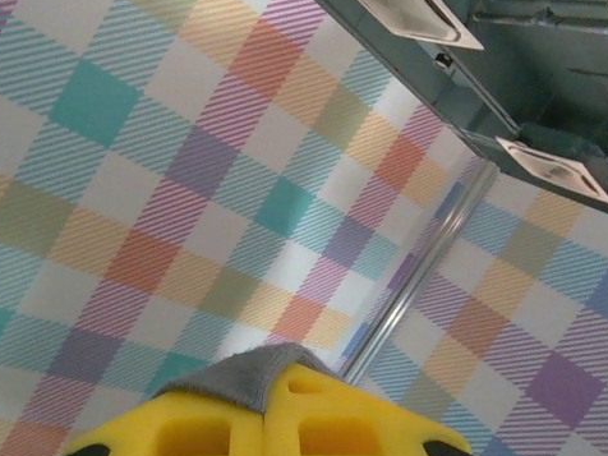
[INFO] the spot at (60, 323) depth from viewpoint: 0.711 m
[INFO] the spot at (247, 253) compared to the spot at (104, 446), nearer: the spot at (104, 446)
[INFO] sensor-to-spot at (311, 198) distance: 0.860 m
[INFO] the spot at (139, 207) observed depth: 0.700 m
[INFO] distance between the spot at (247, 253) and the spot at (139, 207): 0.208 m
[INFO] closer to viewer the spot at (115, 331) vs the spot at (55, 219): the spot at (55, 219)
